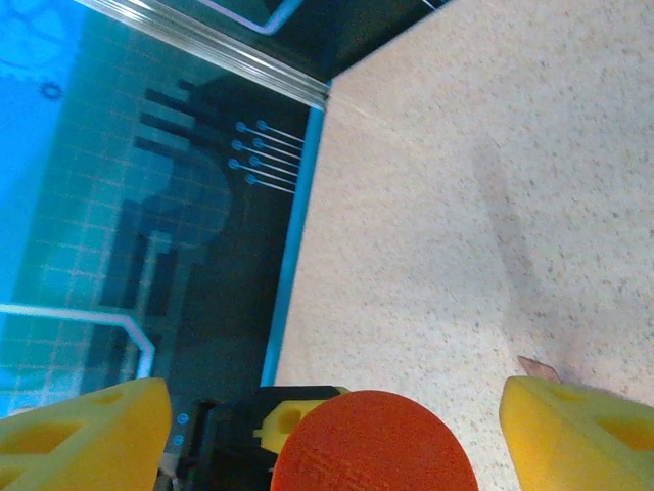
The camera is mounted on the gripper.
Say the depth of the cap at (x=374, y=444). 9.7 cm
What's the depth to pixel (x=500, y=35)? 43.6 cm
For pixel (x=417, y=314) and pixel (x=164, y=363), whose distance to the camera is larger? Pixel (x=164, y=363)
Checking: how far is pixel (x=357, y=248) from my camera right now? 57.9 cm
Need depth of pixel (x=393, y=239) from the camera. 51.4 cm
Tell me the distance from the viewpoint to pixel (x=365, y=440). 9.7 cm
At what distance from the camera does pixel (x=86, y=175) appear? 62.7 cm
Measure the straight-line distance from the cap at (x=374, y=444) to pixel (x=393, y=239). 42.8 cm
